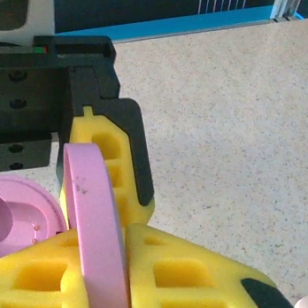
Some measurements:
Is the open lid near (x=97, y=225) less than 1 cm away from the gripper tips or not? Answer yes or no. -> No.
